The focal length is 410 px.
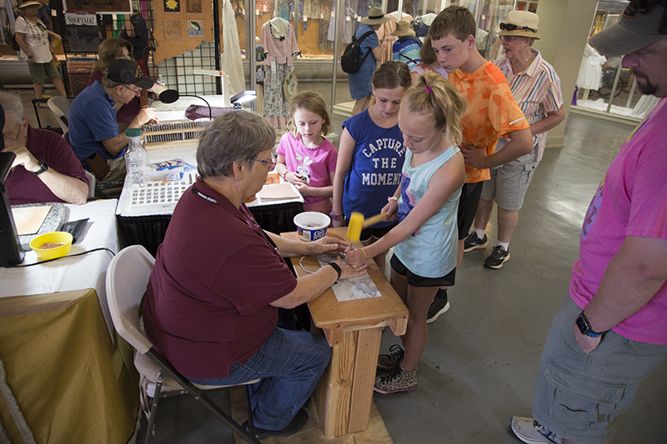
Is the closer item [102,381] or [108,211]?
[102,381]

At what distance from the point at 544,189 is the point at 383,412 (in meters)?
3.80

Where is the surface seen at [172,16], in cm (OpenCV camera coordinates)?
(-164, -209, 420)

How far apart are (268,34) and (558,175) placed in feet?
13.5

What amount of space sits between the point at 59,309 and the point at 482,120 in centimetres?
194

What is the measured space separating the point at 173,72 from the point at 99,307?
3.72 metres

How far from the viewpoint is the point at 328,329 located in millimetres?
1461

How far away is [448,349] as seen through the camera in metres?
2.35

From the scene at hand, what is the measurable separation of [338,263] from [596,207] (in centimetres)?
93

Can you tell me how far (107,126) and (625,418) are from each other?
3.40 m

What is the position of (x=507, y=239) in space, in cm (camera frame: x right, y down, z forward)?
(135, 14, 321)

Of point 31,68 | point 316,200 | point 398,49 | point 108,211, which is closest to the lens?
point 108,211

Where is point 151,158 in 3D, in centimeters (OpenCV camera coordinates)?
(-121, -42, 274)

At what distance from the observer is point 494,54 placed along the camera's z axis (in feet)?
25.0

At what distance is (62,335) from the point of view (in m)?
1.37

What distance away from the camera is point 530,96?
9.23ft

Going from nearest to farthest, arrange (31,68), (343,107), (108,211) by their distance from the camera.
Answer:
1. (108,211)
2. (31,68)
3. (343,107)

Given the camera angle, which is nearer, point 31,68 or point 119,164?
point 119,164

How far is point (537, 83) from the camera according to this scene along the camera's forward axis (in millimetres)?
2775

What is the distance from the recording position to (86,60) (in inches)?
176

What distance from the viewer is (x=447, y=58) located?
1.98 m

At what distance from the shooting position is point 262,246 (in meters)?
1.32
